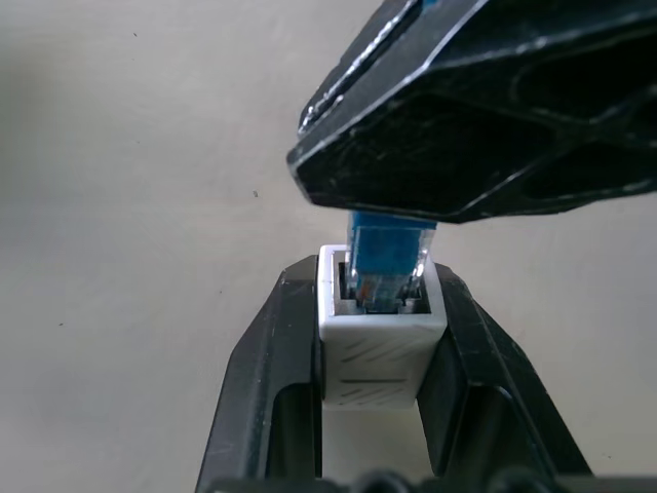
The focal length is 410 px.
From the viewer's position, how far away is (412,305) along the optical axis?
0.07 m

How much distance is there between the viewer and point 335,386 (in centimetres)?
7.6

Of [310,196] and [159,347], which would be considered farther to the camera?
[159,347]

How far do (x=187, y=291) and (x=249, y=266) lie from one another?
0.060 feet

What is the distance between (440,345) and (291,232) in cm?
6.4

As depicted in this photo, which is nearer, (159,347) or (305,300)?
(305,300)

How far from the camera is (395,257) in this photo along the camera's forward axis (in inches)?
2.47

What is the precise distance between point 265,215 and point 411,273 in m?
0.07

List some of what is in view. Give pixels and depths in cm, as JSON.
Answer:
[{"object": "white coupler", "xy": [377, 343], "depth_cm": 6.8}, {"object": "blue plug", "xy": [386, 262], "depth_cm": 6.4}]

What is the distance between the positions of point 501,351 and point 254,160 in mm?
93

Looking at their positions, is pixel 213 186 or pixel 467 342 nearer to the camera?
pixel 467 342

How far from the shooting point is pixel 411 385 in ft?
0.25

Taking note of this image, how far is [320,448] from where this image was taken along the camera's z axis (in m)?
0.06

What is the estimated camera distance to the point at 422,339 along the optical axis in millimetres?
67

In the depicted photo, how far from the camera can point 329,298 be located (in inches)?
2.71

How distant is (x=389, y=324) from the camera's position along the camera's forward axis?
2.58 inches

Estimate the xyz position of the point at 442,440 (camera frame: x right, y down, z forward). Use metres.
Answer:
(0.018, 0.031, 0.065)

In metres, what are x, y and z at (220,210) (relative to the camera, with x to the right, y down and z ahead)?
(-0.032, -0.011, 0.120)
